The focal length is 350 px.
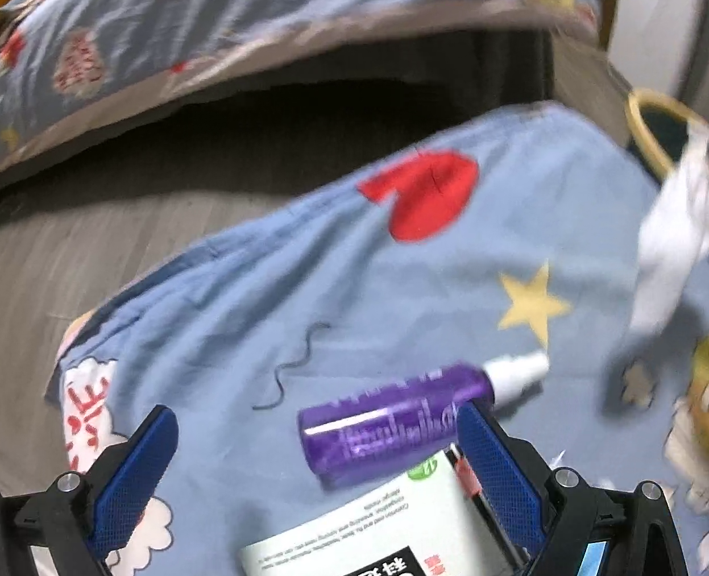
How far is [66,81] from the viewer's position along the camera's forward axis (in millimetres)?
410

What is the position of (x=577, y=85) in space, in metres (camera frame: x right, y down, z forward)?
(0.665, -0.592, 0.738)

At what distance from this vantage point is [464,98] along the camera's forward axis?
1.602ft

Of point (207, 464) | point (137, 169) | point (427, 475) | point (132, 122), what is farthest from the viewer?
point (137, 169)

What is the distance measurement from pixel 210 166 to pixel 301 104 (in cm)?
24.3

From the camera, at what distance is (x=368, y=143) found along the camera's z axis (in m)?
0.609

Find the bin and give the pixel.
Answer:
(659, 103)

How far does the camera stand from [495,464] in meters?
0.084

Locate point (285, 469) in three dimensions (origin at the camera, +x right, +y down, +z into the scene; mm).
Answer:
(-33, 91, 156)

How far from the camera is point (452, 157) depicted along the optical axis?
0.772 feet

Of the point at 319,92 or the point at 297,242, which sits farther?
the point at 319,92

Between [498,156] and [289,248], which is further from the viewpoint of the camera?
[498,156]

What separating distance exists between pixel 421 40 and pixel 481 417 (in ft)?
1.580

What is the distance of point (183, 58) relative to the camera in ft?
1.328

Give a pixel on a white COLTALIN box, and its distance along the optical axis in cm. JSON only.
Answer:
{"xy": [374, 565], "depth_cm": 11.2}

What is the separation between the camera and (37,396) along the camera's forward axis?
1.374 ft

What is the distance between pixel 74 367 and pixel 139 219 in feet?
1.630

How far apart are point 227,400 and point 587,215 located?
0.892ft

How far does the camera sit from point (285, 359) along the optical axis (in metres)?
0.183

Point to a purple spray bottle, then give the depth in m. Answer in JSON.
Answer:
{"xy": [392, 423], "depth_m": 0.139}
